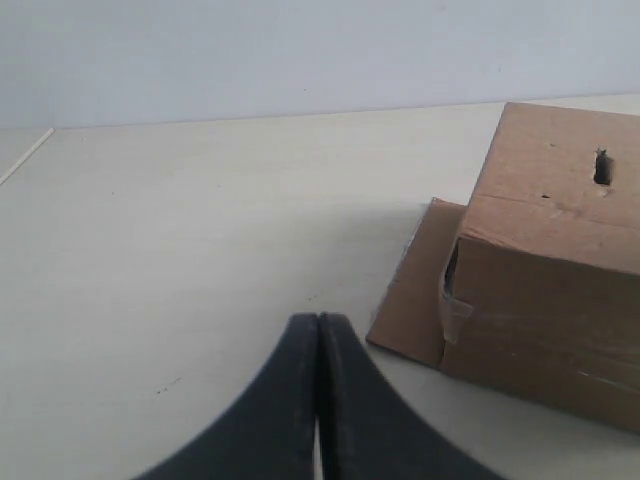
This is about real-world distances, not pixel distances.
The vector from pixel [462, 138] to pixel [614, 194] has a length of 0.318 m.
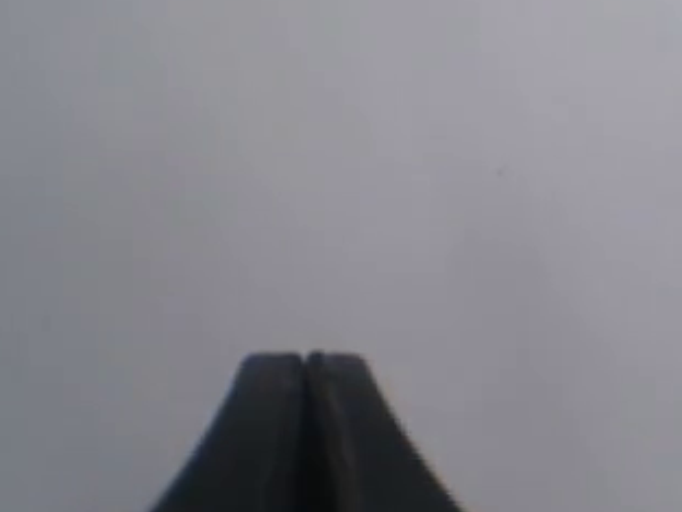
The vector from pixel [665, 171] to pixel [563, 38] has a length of 0.137 m.
